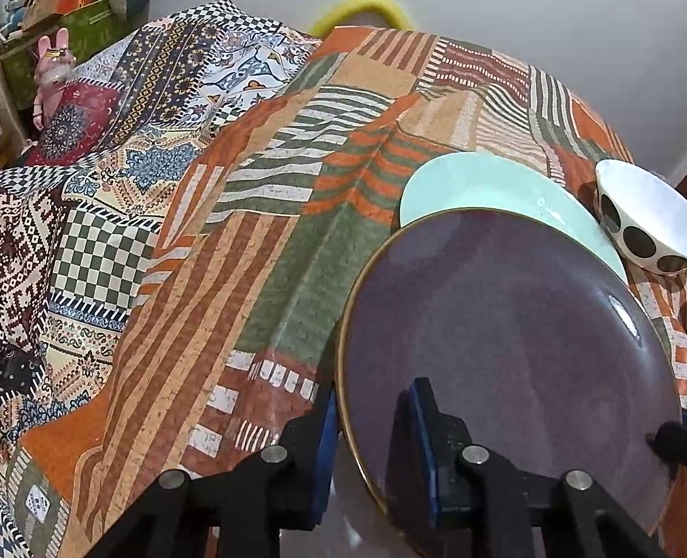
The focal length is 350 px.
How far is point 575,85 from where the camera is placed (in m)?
1.166

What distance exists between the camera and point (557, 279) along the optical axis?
0.543ft

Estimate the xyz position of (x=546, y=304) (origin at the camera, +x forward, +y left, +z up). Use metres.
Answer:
(0.158, -0.106, -0.012)

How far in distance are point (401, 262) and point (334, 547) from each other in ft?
0.408

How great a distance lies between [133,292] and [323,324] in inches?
11.04

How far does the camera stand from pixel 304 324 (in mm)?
164

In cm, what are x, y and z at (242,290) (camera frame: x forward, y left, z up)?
(20.6, 6.3, -0.6)

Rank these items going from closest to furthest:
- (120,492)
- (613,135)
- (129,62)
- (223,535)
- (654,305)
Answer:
1. (223,535)
2. (120,492)
3. (654,305)
4. (129,62)
5. (613,135)

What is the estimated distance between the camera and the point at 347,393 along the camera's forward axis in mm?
110

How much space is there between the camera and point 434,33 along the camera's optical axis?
1096 mm

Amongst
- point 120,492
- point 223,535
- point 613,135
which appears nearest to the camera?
point 223,535

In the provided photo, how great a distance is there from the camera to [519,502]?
52mm

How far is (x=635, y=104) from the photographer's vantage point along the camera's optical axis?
3.746 ft

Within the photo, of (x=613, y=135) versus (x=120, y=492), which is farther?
(x=613, y=135)

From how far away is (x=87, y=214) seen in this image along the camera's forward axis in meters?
0.304

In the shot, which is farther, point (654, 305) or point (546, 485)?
point (654, 305)

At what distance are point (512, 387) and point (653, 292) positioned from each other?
0.185 metres

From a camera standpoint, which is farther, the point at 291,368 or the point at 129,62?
the point at 129,62

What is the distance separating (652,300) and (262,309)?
28.3 cm

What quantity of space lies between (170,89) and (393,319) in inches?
24.94

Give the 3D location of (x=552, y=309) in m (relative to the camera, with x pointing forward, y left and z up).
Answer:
(0.157, -0.110, -0.015)

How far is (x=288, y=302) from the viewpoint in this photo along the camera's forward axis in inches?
6.78

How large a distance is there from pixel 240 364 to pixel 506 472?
14.4 centimetres
